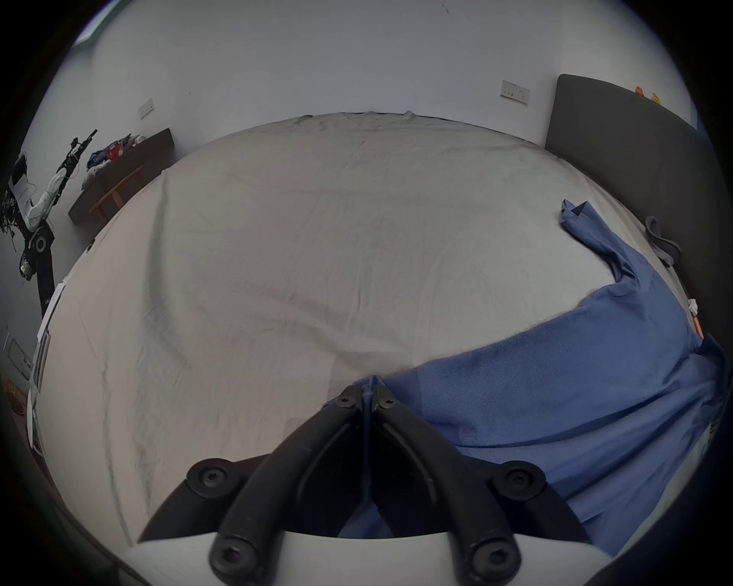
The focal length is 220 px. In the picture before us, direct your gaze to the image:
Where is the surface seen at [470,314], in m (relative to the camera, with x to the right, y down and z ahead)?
(0.071, 0.014, 0.139)

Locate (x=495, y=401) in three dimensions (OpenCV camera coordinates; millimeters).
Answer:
(77, 64, 106)

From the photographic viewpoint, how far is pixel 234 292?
0.505 feet

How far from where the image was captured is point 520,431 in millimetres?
95

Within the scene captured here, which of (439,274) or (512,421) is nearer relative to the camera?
(512,421)

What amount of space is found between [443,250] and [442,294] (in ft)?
0.161

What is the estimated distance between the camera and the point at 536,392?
0.105m

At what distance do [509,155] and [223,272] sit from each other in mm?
670

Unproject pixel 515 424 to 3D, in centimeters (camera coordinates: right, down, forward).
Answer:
(9.2, 8.0, 9.7)

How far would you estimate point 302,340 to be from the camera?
5.10 inches

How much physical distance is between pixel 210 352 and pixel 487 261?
230 mm

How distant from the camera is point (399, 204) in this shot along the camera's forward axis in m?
0.225

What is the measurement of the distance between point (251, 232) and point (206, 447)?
198mm

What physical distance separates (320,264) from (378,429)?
0.423ft

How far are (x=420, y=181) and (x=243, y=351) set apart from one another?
28.4 centimetres

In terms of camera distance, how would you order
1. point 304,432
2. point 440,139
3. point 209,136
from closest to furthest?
point 304,432, point 440,139, point 209,136

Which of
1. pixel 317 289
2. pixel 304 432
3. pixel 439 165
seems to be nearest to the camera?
pixel 304 432

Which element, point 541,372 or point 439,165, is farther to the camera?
point 439,165

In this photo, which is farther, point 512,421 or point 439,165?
point 439,165

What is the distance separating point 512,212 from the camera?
0.736ft

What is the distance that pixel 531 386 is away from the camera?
0.108m

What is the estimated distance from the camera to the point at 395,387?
0.113m

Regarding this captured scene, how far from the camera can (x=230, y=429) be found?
9.3 centimetres
